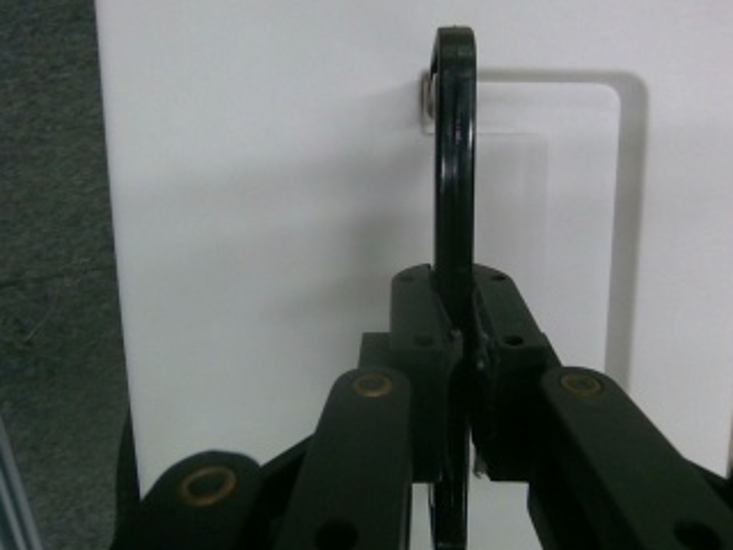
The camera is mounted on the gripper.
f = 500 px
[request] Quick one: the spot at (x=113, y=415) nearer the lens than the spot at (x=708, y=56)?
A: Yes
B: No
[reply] B
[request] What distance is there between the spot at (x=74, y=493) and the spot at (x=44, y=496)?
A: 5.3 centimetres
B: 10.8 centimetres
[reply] A
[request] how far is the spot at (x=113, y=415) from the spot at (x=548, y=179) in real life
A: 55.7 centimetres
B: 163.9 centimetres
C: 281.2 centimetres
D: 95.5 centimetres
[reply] D
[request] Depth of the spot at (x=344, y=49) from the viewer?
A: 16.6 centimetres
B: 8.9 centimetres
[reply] A
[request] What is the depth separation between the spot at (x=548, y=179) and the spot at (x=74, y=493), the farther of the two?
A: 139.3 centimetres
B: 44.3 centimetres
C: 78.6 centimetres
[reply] C
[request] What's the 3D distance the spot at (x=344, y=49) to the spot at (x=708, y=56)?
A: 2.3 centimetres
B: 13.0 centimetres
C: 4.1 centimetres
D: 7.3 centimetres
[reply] B
